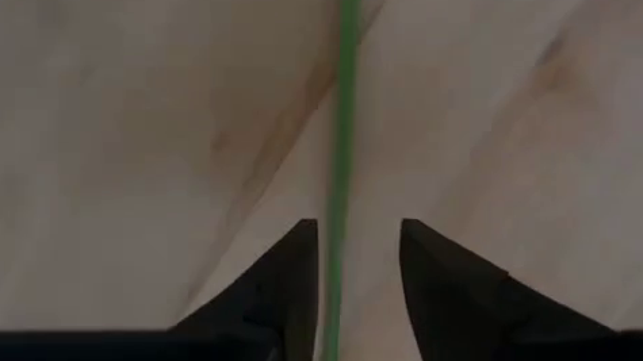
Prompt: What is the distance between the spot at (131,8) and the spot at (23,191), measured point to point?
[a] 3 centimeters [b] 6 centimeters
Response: b

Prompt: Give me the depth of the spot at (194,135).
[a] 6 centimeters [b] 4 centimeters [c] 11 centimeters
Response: c

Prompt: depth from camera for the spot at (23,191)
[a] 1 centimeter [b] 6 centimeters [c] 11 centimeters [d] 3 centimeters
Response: c

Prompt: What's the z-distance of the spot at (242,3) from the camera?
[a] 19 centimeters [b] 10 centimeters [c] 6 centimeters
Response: b

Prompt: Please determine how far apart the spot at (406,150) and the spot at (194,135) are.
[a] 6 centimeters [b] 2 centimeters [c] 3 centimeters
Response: a

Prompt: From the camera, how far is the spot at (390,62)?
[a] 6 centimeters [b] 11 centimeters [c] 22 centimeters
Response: b

